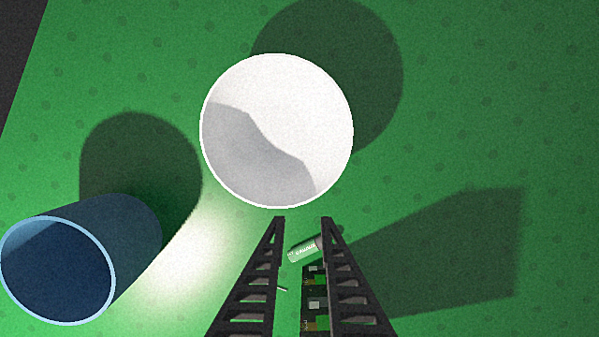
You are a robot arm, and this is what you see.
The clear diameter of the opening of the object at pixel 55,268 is 12 cm.
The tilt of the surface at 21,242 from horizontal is 90°.
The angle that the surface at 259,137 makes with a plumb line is 90°.
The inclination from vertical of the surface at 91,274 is 4°.
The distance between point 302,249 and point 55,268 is 33 cm.
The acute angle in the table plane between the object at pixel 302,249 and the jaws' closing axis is 29°.
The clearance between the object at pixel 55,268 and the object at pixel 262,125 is 13 cm.
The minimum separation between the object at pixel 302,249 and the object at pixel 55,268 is 19 cm.
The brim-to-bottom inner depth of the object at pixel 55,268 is 10 cm.
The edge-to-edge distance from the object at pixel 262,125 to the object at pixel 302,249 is 8 cm.
